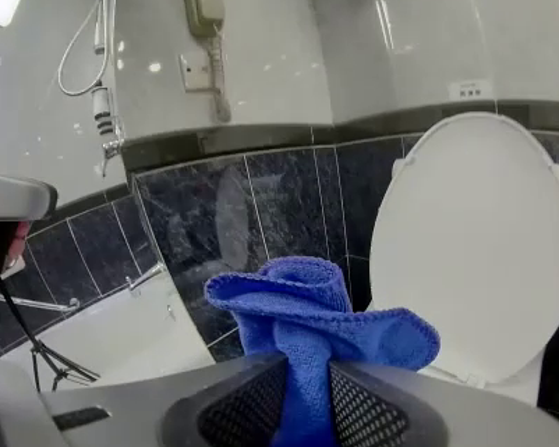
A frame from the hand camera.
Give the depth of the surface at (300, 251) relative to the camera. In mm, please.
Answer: 611
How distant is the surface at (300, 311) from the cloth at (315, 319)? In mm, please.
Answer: 8
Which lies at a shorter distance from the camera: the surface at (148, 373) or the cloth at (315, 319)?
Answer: cloth at (315, 319)
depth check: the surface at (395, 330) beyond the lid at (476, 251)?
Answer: no
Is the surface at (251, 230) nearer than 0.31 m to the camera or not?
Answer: no
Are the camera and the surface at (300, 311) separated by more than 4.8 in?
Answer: no
